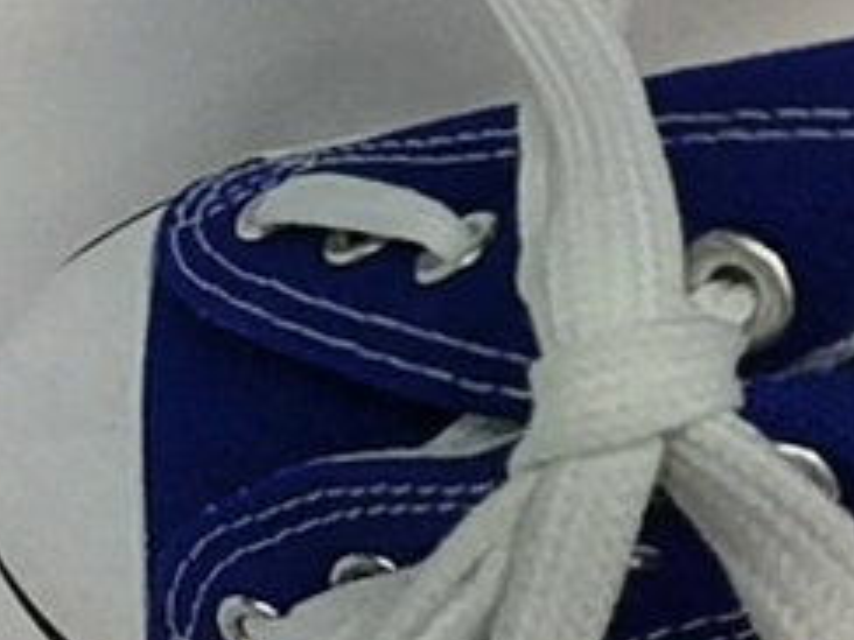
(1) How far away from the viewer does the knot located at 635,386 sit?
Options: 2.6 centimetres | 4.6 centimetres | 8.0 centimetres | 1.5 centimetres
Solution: 8.0 centimetres
